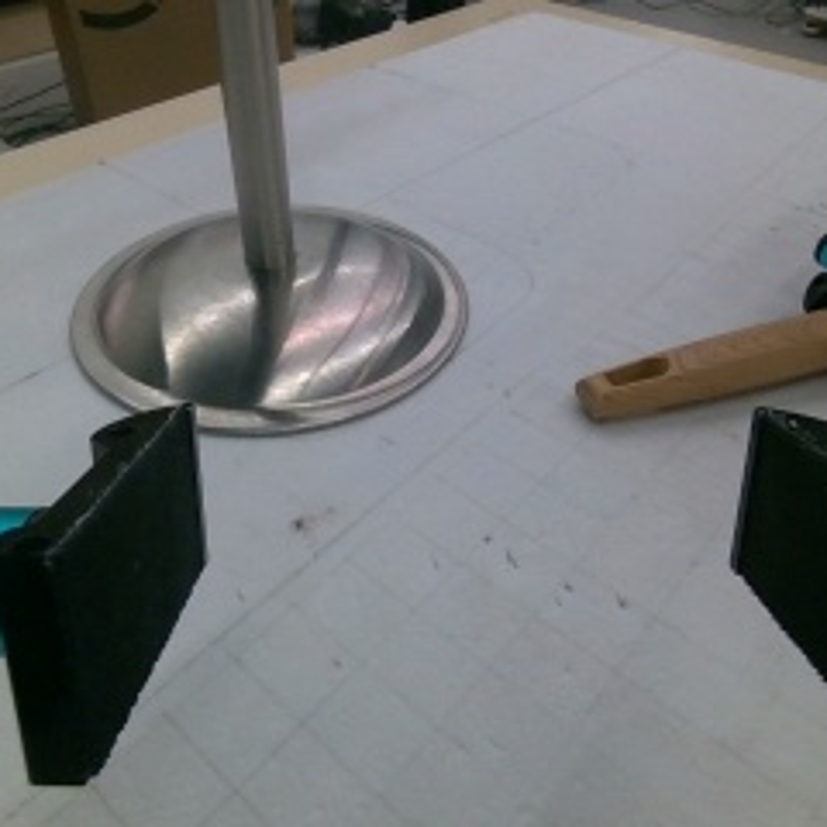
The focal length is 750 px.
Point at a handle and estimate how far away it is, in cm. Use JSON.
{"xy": [780, 353], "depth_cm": 25.4}
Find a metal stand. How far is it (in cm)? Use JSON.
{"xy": [277, 315], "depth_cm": 27.7}
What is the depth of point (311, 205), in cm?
35.4
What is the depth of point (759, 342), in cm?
25.5
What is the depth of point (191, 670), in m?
0.178
